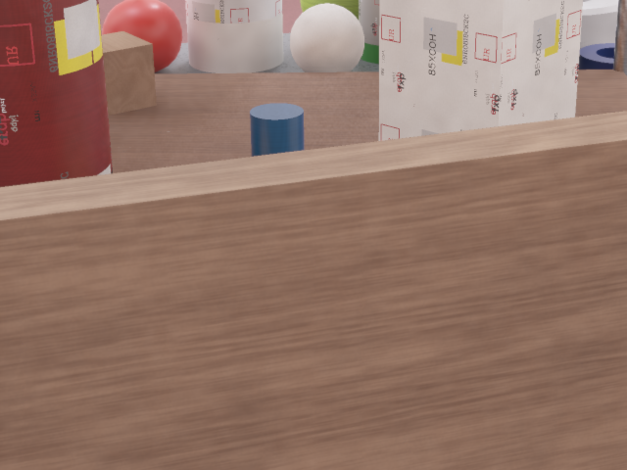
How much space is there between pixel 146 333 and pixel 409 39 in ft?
1.187

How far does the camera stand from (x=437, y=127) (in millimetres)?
630

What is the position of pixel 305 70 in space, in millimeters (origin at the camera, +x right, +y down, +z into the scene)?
(-6, -124, 964)

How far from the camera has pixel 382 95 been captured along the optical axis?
2.125ft

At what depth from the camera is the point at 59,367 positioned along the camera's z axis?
0.953 feet

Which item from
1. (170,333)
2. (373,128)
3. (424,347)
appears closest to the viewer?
(170,333)

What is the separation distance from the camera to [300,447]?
1.047 ft

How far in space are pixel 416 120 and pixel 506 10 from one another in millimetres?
79

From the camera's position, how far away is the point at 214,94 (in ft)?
2.910

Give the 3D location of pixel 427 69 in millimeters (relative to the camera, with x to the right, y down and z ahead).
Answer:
(56, -81, 623)

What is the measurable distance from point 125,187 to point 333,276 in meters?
0.053

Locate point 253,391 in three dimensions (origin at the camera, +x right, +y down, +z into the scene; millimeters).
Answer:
(-15, 38, 309)

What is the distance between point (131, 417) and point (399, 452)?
0.072 metres

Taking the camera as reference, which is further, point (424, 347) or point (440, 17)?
point (440, 17)

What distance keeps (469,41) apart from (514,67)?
0.024 meters

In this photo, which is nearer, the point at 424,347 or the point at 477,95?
the point at 424,347

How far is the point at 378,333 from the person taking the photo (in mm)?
313

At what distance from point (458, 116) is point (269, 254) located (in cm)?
33.8

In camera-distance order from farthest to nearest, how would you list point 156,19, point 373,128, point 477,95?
point 156,19 → point 373,128 → point 477,95

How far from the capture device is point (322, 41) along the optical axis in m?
0.940

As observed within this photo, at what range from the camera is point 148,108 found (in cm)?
86.1

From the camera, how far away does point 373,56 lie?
1.013 meters
